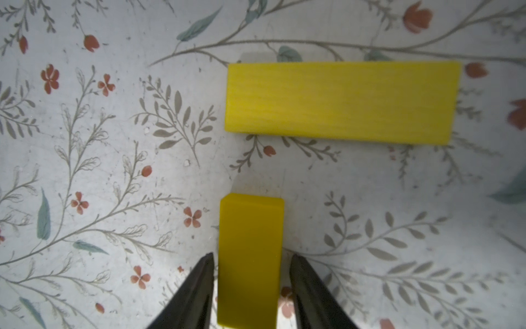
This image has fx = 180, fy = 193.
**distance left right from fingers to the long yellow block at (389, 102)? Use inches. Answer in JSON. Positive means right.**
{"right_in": 2.0}

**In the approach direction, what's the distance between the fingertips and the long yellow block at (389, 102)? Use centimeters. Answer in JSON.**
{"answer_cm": 1.1}

